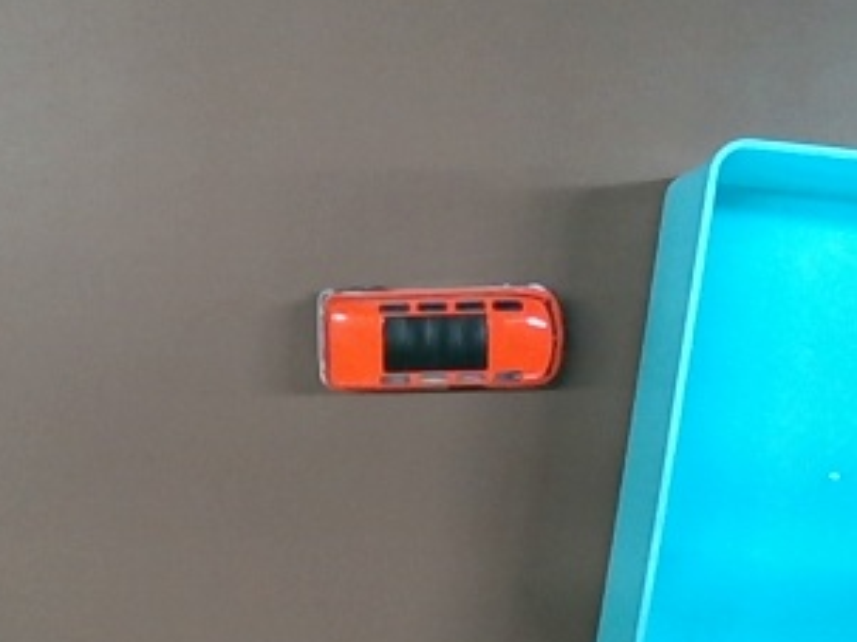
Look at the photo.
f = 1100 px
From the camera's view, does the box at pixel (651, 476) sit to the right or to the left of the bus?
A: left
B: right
B
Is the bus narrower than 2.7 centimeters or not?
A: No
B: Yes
A
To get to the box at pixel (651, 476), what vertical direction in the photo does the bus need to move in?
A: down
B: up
A
